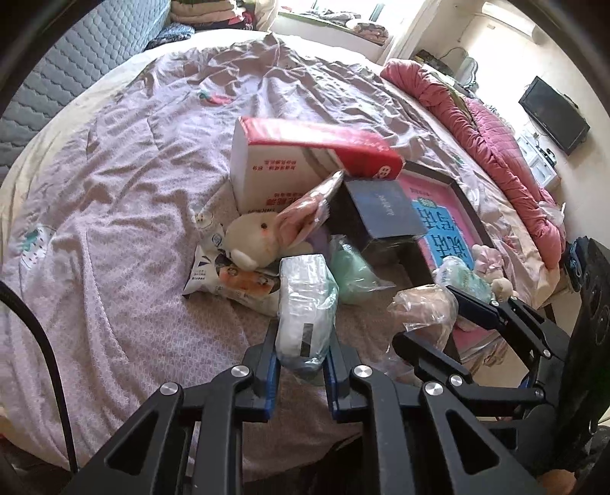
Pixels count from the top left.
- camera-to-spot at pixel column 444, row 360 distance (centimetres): 10.3
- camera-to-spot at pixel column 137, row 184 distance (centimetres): 19.9
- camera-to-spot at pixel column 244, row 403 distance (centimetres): 6.9
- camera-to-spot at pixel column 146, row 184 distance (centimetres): 20.2
